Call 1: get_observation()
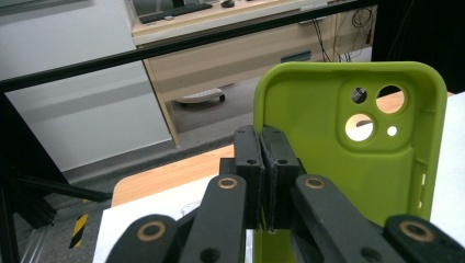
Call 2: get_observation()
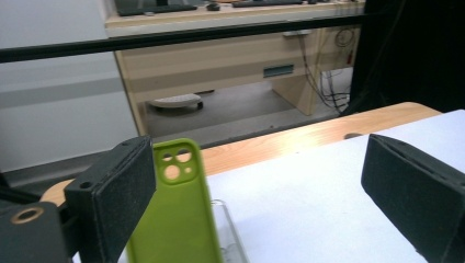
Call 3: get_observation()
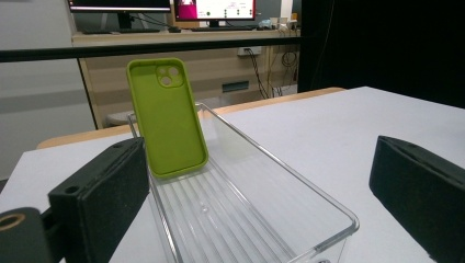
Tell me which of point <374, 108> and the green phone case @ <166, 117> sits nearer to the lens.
That would be the green phone case @ <166, 117>.
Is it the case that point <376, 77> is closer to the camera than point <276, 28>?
yes
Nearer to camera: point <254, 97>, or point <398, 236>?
Closer: point <398, 236>
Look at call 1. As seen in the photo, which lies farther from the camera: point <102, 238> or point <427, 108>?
Point <102, 238>, I'd say.
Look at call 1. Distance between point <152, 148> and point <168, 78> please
~46.9cm
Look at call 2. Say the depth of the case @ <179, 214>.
Depth: 21.2cm.
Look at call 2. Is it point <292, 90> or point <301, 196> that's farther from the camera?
Probably point <292, 90>.
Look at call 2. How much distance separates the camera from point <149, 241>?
Close to 20.7cm.
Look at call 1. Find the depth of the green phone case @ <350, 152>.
About 10.2cm from the camera.
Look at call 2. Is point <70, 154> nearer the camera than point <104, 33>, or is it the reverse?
point <104, 33>
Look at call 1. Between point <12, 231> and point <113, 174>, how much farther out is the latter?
The gap is 43.0cm.
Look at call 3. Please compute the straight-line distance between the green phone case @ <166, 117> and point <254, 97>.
Around 158.9cm.
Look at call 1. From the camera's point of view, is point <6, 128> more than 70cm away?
yes
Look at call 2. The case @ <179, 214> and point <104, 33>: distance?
115.3cm or so.
